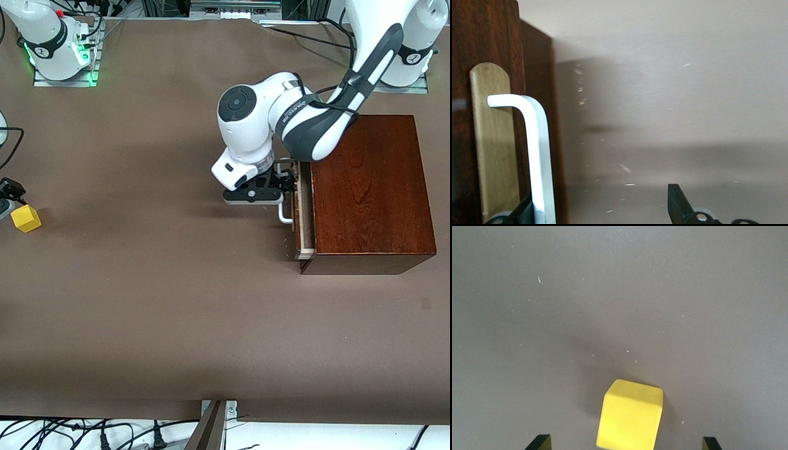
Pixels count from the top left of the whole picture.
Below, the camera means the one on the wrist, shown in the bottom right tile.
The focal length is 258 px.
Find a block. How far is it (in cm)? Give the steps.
Position in the image: (630, 418)
Edge pixels: (601, 411), (659, 424)
Apparent size = √((659 - 601)² + (424 - 411)²) = 59 px
Real size ≈ 4.7 cm
Distance = focal length · real size / apparent size = 258 · 4.7 / 59 = 20.6 cm
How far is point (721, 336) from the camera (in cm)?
24.2
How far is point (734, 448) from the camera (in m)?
0.259
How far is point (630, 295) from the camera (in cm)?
24.1
